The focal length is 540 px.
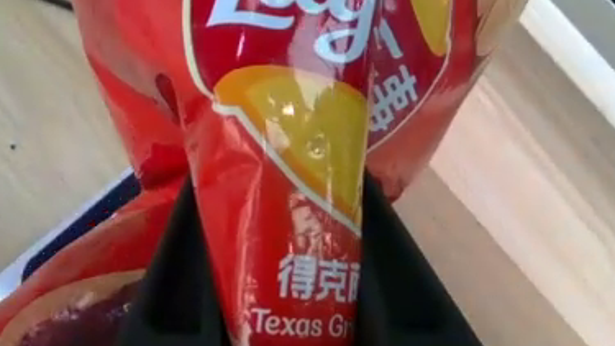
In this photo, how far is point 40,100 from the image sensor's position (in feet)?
0.916

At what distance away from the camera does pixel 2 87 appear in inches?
10.55

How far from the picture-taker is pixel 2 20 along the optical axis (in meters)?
0.290

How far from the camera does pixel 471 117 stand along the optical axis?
45.2cm

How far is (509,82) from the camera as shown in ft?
1.412

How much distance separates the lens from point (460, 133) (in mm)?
461

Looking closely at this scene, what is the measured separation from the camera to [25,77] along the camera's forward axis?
280 millimetres

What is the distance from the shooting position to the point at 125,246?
112mm

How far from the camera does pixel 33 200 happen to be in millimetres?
248
